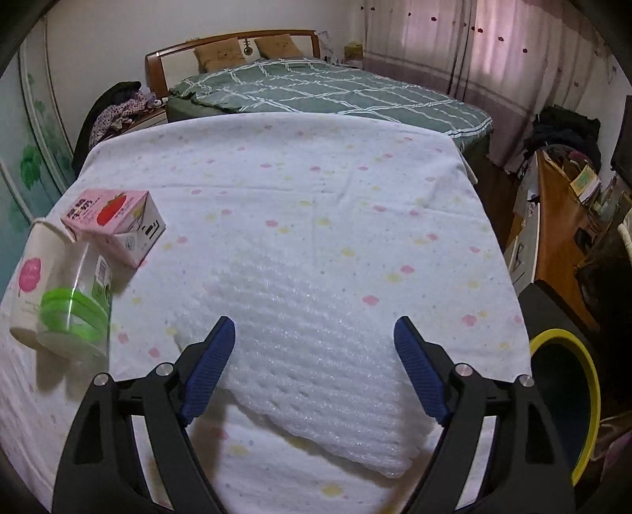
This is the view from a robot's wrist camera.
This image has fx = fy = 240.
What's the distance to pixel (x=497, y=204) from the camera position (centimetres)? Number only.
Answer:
155.5
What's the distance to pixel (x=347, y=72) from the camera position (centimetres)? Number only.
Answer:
177.4
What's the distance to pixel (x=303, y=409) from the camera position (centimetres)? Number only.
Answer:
10.0
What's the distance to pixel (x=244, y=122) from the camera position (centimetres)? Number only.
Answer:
27.2
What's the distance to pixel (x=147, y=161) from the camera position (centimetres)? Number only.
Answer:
26.2
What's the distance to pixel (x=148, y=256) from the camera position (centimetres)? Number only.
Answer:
16.5
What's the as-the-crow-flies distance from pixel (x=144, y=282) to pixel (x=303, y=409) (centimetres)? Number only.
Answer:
14.1
